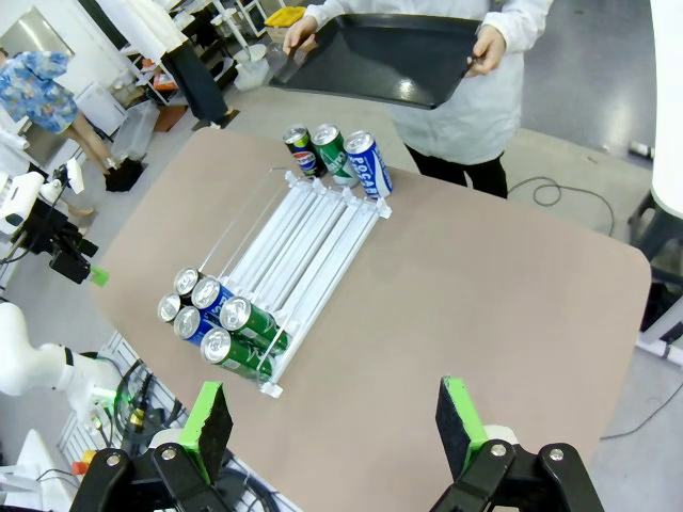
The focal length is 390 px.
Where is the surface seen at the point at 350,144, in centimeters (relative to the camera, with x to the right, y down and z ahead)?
(1.2, -20.2, 62.1)

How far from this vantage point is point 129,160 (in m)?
2.614

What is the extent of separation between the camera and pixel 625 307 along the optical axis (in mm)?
469

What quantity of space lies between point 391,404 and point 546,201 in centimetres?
138.8

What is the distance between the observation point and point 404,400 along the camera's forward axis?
53.3cm

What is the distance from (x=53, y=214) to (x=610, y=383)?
81.5 centimetres

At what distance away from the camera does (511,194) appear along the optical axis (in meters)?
1.611

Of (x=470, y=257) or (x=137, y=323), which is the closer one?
(x=470, y=257)

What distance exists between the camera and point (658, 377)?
3.529ft

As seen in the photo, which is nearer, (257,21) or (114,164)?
(114,164)

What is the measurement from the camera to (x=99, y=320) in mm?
2174

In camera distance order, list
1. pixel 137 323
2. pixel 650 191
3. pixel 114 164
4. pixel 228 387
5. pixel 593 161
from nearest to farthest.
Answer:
pixel 228 387
pixel 137 323
pixel 650 191
pixel 593 161
pixel 114 164

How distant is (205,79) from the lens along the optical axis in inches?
88.76

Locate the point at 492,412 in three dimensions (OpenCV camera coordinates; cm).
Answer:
(20.5, 19.9, 48.2)

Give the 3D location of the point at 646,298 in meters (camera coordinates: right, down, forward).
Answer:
(0.458, 0.047, 0.460)

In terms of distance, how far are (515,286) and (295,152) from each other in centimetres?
47.0

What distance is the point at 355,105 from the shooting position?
221.1cm

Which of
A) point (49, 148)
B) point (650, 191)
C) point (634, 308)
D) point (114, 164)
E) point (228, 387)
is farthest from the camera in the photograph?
point (49, 148)

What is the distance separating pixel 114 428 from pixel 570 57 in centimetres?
282.6

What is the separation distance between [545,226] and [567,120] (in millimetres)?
1545

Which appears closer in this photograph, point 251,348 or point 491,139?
point 251,348

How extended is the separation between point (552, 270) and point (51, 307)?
3317mm

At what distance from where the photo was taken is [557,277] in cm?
53.0
